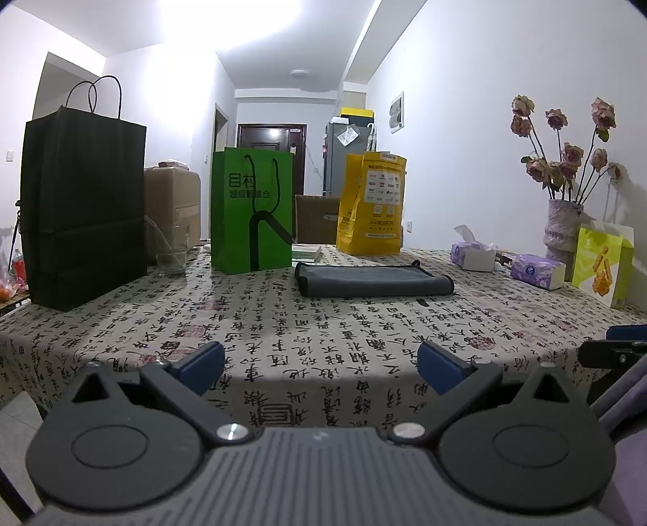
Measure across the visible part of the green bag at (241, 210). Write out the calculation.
Physical size ≈ 18.6 cm
Edges: (210, 210), (292, 211)
Size in the image = √((292 - 210)² + (211 - 210)²) = 82 px
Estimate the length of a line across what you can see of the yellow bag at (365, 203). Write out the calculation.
Physical size ≈ 19.1 cm
Edges: (340, 201), (401, 206)
Size in the image = √((401 - 340)² + (206 - 201)²) = 61 px
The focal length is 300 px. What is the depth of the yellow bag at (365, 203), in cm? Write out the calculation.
Distance = focal length × physical size / size in the image = 300 × 19.1 / 61 = 93.9 cm
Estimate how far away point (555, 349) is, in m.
0.317
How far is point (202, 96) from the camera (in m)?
2.792
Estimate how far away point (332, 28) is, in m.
2.396
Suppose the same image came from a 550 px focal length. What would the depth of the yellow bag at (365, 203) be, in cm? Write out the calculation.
Distance = focal length × physical size / size in the image = 550 × 19.1 / 61 = 172.2 cm
